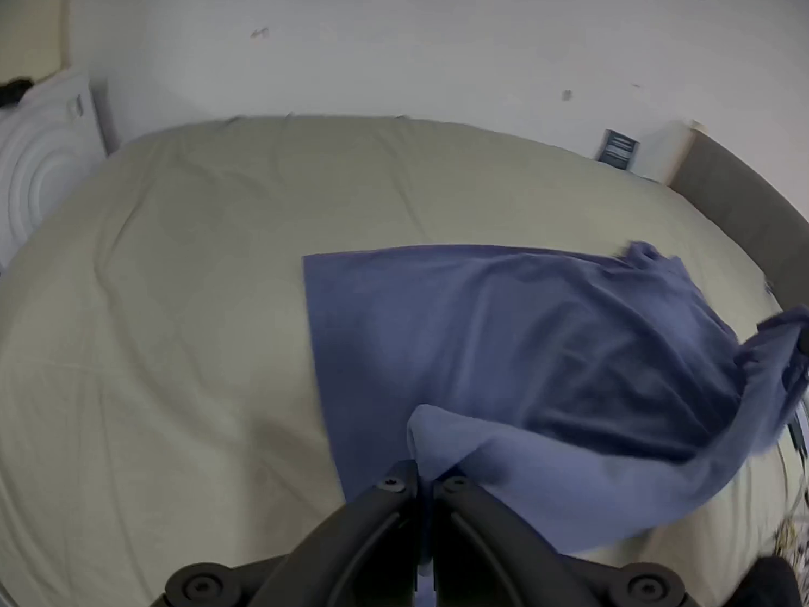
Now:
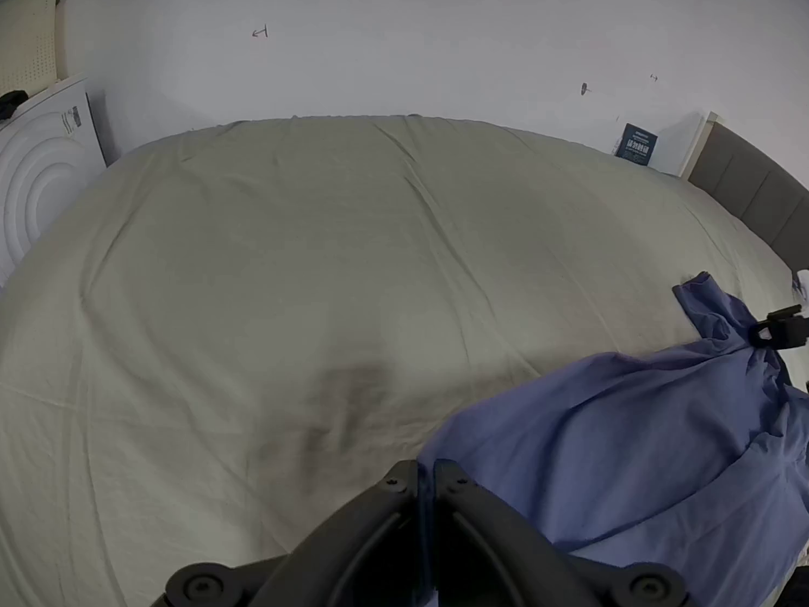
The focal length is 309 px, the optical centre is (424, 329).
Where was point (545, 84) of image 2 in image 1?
[531, 90]
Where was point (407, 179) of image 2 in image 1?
[392, 183]
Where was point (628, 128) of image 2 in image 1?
[609, 133]
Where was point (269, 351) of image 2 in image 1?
[270, 334]
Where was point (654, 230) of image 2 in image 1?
[623, 234]
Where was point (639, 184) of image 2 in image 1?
[616, 189]
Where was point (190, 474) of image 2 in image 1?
[202, 438]
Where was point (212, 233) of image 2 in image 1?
[215, 229]
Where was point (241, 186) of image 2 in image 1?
[239, 184]
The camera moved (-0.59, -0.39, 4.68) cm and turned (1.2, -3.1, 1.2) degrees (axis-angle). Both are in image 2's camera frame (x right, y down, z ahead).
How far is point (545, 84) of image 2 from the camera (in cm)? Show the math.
Same point in image 1: (531, 90)
Lens distortion: too large to triangulate
Depth ≈ 71.1 cm
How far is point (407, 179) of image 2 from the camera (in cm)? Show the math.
Same point in image 1: (392, 183)
Lens distortion: too large to triangulate
Depth ≈ 41.6 cm
